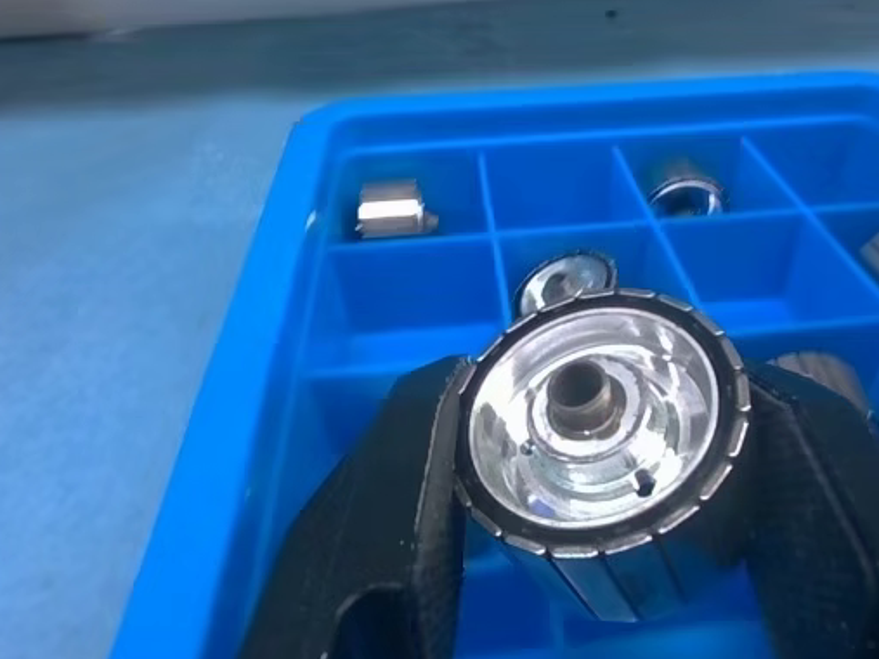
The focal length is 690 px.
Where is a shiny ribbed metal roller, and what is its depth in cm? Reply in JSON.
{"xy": [604, 453], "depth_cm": 8.3}
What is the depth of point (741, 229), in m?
0.223
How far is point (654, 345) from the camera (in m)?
0.094
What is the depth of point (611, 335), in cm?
9.7
